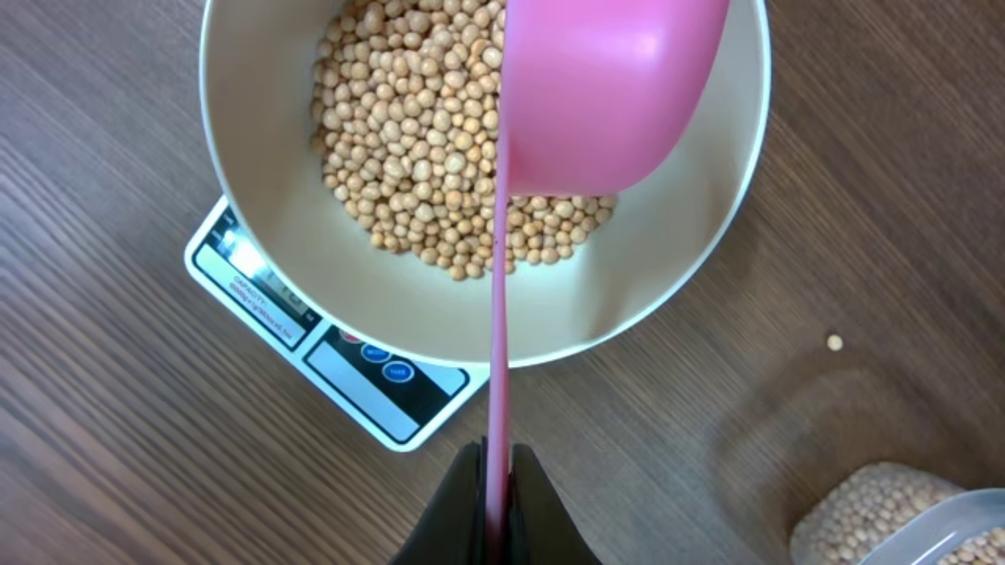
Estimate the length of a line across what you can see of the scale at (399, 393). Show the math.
True size ≈ 15.3 cm
Opposite edges: (189, 245), (448, 416)
Apparent size = √((448 − 189)² + (416 − 245)²) = 310 px
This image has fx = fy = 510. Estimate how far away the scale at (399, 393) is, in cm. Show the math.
Depth = focal length × true size / apparent size = 510 × 15.3 / 310 = 25.2 cm
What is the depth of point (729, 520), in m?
0.277
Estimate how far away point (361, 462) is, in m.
0.278
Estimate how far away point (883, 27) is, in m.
0.236
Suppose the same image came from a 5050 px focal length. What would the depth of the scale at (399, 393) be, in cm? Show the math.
Depth = focal length × true size / apparent size = 5050 × 15.3 / 310 = 249.2 cm
